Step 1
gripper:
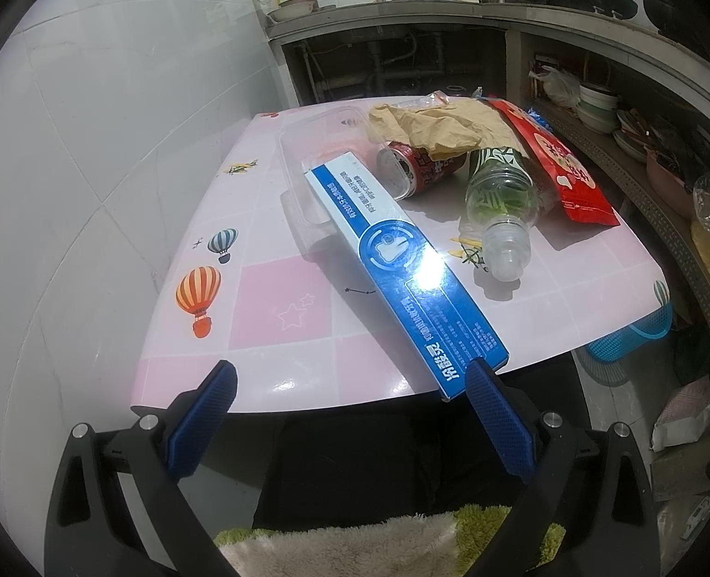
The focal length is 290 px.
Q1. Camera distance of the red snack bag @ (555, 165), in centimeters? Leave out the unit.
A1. 24

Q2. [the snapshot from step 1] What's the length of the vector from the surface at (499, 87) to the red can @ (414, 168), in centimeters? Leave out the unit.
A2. 134

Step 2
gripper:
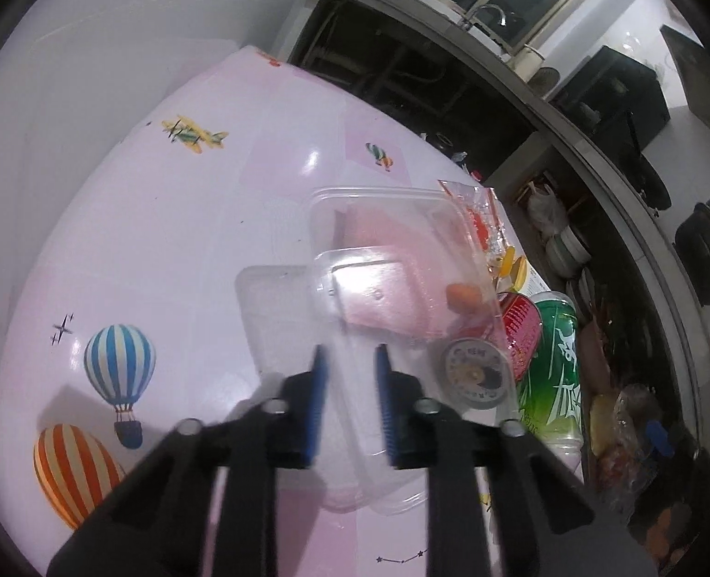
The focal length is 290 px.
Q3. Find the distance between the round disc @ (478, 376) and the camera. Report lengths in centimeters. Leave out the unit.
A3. 17

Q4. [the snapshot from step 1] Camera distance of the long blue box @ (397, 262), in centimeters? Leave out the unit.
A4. 21

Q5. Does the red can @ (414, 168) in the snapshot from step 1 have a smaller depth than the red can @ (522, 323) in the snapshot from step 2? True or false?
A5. False.

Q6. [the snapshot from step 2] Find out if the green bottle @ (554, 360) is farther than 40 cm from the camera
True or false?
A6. False.

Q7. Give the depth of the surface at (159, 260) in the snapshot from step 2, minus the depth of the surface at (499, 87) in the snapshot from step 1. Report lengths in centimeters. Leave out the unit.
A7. -90

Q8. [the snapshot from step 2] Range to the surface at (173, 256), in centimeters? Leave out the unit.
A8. 14

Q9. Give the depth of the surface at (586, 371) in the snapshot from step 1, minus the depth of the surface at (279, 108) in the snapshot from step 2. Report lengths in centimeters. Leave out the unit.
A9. 27

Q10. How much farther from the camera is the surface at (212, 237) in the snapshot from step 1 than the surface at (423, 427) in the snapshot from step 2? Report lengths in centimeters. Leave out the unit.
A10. 27

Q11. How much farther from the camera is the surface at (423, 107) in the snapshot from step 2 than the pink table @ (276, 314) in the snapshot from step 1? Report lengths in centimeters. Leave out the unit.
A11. 94

